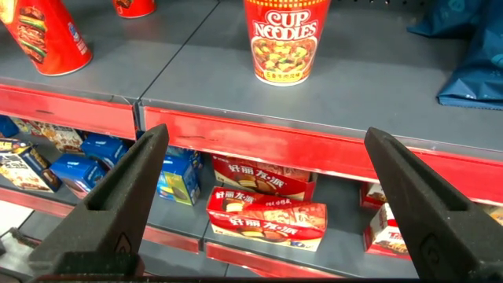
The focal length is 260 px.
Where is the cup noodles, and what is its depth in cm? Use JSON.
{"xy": [284, 39], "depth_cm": 25.7}
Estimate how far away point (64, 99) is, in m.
0.305
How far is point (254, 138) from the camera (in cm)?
27.2
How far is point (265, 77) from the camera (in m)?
0.303
